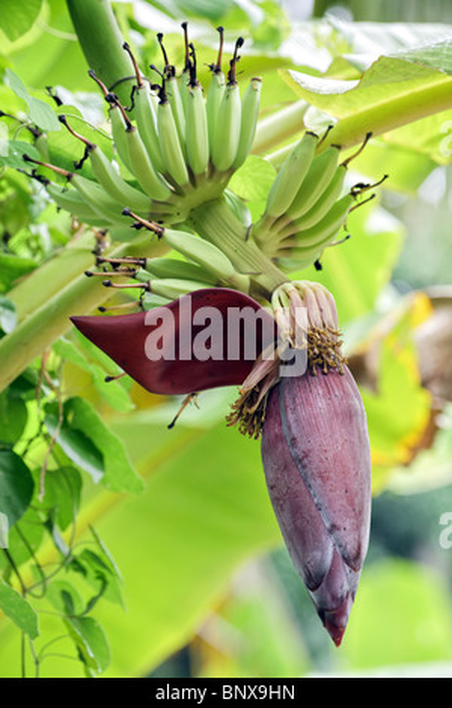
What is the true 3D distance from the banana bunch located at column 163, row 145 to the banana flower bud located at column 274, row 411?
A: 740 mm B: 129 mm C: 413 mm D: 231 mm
D
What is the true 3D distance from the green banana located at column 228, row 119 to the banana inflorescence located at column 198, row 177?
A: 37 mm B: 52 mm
B
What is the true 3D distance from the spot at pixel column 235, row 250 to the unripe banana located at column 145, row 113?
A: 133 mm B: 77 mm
A
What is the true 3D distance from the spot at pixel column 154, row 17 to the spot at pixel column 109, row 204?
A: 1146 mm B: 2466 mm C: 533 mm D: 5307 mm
C
